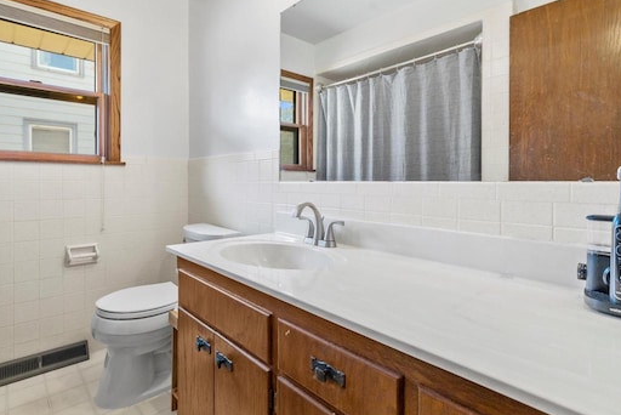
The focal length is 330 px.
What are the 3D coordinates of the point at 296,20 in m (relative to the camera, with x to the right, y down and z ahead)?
(-0.07, -0.91, 1.55)

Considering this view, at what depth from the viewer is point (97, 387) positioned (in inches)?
67.7

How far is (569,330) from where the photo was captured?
62 cm

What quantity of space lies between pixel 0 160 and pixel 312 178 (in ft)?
5.60

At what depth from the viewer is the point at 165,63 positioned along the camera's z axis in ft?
7.42

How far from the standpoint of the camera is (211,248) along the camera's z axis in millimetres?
1266

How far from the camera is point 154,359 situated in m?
1.80

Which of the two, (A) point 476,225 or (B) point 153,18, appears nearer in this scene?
(A) point 476,225

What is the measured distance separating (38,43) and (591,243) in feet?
9.02

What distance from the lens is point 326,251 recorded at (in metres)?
1.23

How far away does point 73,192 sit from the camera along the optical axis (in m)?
1.91

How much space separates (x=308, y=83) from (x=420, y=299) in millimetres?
1143

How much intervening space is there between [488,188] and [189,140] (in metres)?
2.05

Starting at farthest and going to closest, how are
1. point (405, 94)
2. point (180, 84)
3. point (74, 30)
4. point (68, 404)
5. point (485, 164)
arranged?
point (180, 84)
point (74, 30)
point (68, 404)
point (405, 94)
point (485, 164)

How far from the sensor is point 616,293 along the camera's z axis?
68 centimetres

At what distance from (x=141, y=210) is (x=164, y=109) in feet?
2.42

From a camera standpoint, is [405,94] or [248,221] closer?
[405,94]

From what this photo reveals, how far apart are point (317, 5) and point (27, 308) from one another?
7.41 feet

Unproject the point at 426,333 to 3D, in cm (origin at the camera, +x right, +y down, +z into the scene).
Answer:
(19, 21, 59)

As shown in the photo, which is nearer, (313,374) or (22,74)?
(313,374)

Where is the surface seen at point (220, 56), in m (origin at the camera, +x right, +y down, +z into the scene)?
(-0.59, -0.98, 2.05)

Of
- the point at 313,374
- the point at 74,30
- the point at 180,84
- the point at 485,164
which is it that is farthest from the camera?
the point at 180,84

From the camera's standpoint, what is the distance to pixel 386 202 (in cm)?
124
